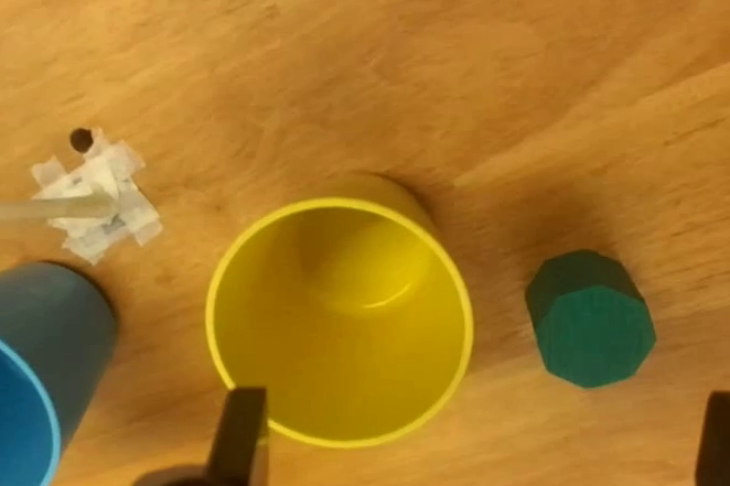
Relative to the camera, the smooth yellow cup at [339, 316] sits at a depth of 31.0 centimetres.
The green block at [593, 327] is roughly 3.7 centimetres across.
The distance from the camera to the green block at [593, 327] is 27.0 centimetres.
